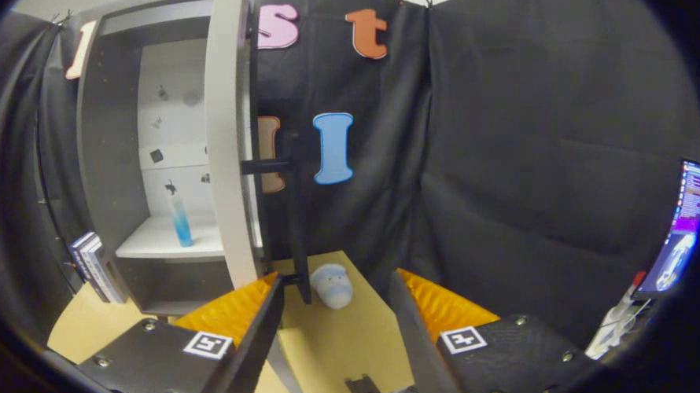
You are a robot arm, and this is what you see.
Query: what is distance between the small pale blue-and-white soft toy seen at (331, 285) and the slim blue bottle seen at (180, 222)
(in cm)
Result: roughly 47.8 centimeters
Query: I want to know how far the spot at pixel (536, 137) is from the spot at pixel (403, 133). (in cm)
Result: roughly 55.2 centimeters
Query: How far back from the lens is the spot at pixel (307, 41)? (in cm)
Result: roughly 80.3 centimeters
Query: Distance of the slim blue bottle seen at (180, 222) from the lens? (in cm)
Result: roughly 44.8 centimeters
